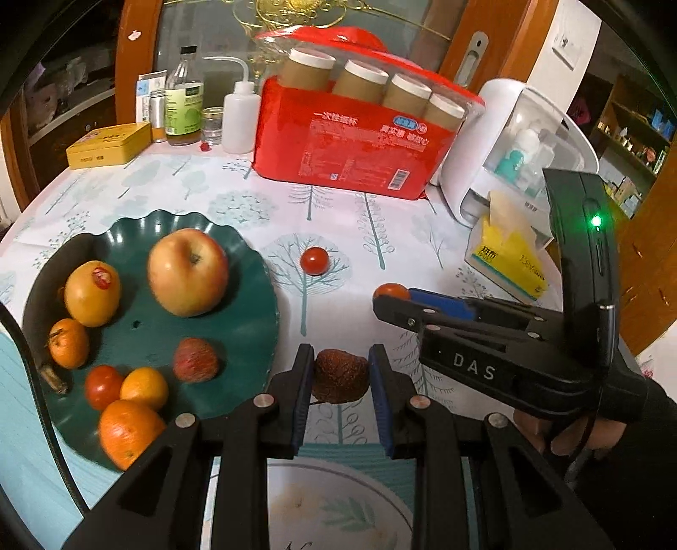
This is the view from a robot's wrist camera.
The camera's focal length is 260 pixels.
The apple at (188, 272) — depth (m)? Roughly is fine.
roughly 0.15 m
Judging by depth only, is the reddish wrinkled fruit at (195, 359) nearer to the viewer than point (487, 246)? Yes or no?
yes
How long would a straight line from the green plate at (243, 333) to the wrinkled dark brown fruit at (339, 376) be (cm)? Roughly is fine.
roughly 10 cm
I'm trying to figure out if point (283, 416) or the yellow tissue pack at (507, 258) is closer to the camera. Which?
point (283, 416)
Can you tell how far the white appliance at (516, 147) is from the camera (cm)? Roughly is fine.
roughly 36 cm
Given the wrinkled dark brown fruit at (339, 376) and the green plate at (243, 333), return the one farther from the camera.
the green plate
